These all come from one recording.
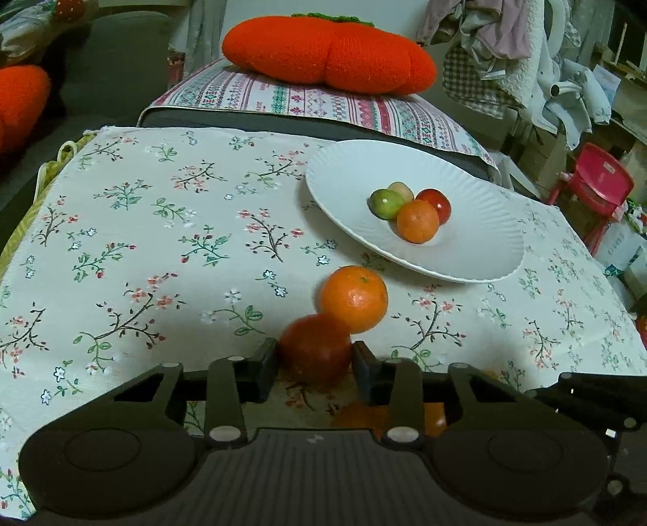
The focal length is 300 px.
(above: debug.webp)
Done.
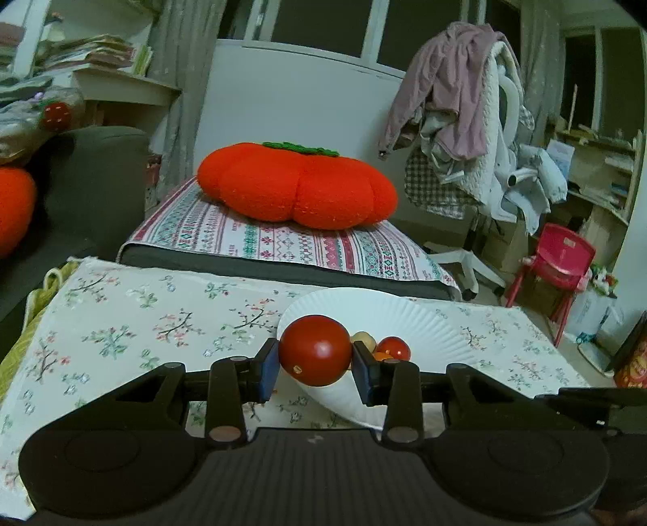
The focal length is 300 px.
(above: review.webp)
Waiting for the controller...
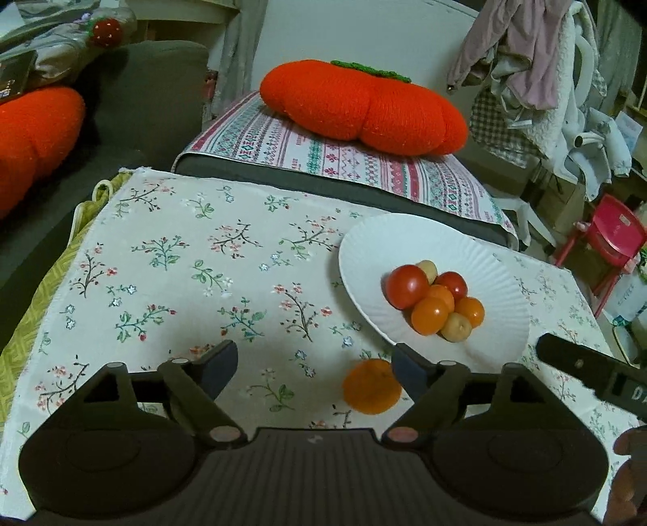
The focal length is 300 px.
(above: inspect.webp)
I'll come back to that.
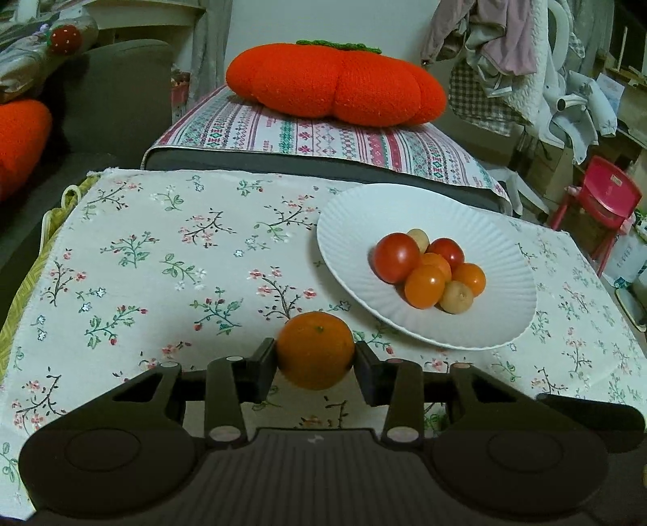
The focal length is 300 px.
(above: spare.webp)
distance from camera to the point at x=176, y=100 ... 129cm
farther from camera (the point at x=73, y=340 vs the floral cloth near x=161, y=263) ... the floral cloth near x=161, y=263
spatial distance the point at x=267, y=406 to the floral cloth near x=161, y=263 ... 15cm
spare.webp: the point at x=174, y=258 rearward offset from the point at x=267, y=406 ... 7cm
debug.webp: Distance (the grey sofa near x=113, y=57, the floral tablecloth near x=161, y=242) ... 35cm
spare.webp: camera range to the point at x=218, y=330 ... 20cm
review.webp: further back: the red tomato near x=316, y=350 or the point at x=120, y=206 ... the point at x=120, y=206
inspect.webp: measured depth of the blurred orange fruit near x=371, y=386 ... 19cm
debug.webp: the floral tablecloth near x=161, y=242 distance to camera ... 21cm
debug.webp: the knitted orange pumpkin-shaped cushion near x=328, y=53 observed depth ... 32cm
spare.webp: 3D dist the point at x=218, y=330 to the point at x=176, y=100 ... 161cm
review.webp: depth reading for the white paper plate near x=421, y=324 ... 35cm
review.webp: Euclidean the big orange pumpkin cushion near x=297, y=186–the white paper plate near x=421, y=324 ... 25cm
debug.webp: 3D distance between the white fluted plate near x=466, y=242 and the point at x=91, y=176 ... 37cm
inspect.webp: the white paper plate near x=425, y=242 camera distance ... 34cm
